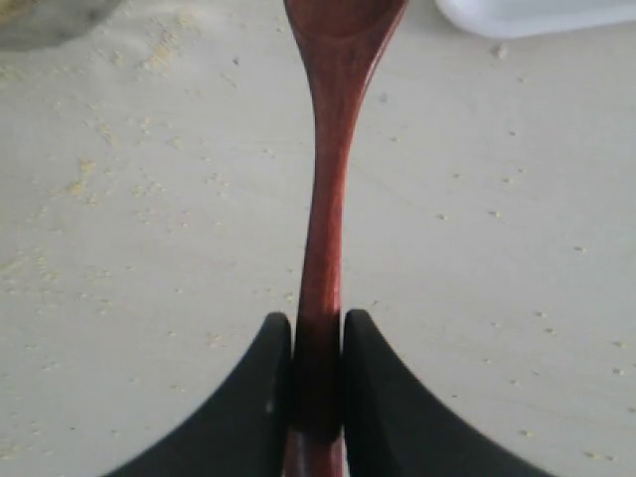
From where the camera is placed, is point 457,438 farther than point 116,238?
No

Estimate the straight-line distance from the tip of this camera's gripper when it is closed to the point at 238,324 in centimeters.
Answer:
12.3

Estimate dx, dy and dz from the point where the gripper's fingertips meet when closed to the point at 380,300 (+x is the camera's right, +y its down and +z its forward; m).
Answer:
(0.030, 0.005, 0.100)

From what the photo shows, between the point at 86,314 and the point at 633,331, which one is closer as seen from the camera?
the point at 633,331

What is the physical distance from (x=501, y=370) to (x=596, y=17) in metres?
0.150

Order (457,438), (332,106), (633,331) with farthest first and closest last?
(633,331)
(332,106)
(457,438)

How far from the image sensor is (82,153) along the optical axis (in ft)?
0.860

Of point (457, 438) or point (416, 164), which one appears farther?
point (416, 164)

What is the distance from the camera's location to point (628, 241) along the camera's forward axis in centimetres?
19.8

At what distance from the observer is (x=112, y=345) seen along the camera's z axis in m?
0.252

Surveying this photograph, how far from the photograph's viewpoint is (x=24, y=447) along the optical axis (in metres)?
0.261

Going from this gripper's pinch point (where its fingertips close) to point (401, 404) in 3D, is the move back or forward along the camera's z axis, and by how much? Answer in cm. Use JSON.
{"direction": "back", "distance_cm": 4.2}

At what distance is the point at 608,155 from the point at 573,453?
12.1cm

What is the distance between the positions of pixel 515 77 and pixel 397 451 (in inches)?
7.43

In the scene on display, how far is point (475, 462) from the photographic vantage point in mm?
62

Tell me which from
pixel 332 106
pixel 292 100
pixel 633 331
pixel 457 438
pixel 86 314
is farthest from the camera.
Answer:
pixel 86 314

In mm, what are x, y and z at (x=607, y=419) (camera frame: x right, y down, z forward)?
(116, 80, 196)

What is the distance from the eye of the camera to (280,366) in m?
0.091

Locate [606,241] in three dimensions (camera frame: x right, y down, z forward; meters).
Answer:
(0.118, 0.010, 0.200)

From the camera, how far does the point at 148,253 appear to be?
0.250 meters

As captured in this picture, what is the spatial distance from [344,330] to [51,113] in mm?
236

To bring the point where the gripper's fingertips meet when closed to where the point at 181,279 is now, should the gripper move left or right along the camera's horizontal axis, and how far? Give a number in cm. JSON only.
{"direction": "left", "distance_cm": 6.6}

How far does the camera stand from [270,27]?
0.240 m

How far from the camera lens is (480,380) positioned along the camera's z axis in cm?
20.8

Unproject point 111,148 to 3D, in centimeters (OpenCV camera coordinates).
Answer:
(-10.7, -3.7, 25.8)

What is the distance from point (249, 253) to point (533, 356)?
132 millimetres

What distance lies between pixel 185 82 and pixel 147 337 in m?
0.130
